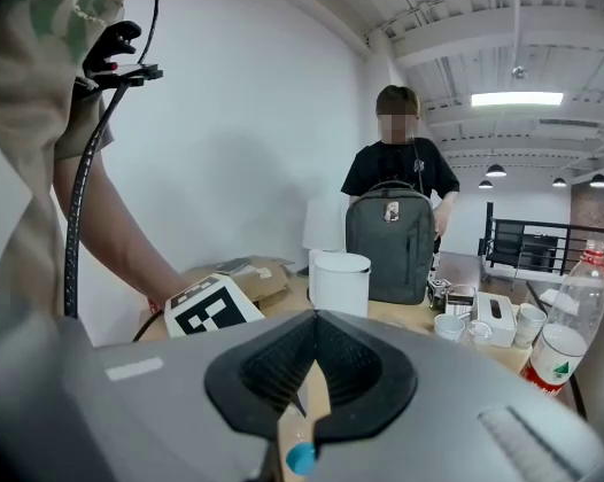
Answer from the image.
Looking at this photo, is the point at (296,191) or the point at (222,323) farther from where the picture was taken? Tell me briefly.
The farther one is the point at (296,191).
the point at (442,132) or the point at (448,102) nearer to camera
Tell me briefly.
The point at (448,102) is the nearer one.
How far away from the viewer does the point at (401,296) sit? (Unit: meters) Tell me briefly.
About 0.540m.
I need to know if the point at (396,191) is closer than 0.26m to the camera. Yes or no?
No.
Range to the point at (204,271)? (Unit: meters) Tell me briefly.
Somewhere near 0.569m.
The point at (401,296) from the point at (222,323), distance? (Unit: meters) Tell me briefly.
Around 0.590m, point to point.
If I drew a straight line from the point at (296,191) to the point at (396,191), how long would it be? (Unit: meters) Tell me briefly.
I'd say 0.522m.
